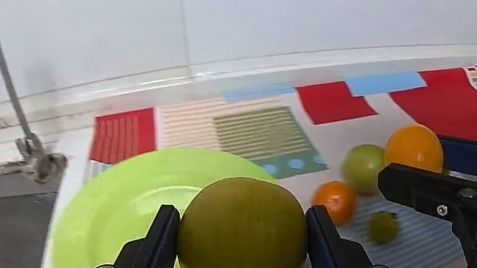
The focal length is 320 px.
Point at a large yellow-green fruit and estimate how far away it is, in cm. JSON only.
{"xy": [244, 229], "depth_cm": 9.7}
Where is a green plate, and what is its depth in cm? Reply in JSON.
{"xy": [115, 210], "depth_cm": 29.8}
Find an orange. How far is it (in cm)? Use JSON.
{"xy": [414, 146], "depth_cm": 14.3}
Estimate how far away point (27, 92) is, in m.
0.407
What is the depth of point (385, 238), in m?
0.255
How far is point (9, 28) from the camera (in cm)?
34.9
